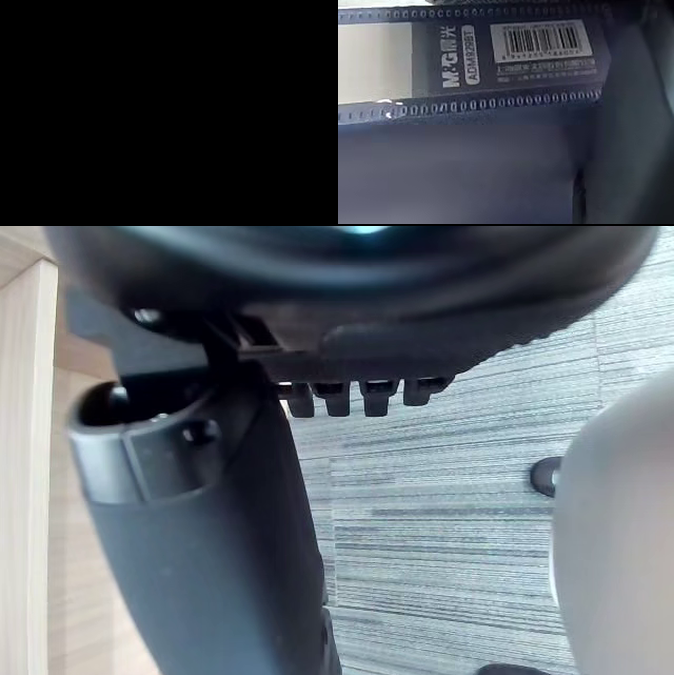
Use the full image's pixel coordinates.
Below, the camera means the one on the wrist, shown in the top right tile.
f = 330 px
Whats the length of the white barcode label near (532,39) about 0.024 m
